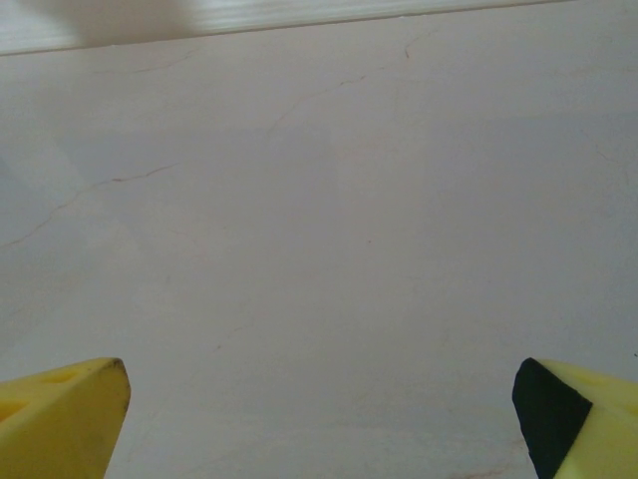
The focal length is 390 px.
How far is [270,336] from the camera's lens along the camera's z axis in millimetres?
183

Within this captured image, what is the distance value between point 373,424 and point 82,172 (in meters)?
0.270

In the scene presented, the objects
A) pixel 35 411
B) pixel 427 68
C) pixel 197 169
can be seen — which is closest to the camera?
pixel 35 411

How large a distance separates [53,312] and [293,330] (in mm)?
134

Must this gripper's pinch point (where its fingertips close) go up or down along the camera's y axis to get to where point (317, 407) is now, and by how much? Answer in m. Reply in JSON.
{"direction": "down", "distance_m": 0.035}

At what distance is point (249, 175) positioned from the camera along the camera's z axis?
26.0 cm

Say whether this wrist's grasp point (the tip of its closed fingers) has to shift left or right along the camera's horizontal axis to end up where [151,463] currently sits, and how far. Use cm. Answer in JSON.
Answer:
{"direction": "left", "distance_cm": 6.8}

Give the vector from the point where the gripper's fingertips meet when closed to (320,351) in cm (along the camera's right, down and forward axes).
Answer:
(0.0, 1.6, 8.1)

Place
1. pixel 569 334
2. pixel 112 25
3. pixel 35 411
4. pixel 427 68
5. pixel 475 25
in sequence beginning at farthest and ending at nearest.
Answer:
pixel 112 25 > pixel 475 25 > pixel 427 68 > pixel 569 334 > pixel 35 411

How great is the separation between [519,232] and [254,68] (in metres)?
0.270

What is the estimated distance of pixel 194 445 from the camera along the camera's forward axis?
15.7 centimetres

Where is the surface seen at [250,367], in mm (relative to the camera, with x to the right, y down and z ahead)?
(-30, 57, 174)

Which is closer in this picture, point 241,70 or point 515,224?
point 515,224

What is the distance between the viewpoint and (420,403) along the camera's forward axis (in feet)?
0.509

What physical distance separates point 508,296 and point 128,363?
181 mm

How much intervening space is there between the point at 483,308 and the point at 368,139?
0.460 ft

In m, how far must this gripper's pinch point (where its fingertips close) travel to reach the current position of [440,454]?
0.080

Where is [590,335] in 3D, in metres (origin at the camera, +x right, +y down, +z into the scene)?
(0.115, 0.040, 0.162)

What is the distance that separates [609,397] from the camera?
0.071 meters

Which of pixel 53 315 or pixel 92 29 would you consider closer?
pixel 53 315

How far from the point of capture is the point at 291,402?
0.533ft

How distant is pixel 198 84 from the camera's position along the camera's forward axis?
13.80 inches

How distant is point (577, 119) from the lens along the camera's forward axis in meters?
0.251

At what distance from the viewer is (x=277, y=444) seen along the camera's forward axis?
6.01 inches

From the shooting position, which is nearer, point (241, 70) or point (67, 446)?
point (67, 446)

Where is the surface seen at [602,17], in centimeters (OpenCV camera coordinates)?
(24.1, -18.7, 32.7)

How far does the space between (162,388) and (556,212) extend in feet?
0.703
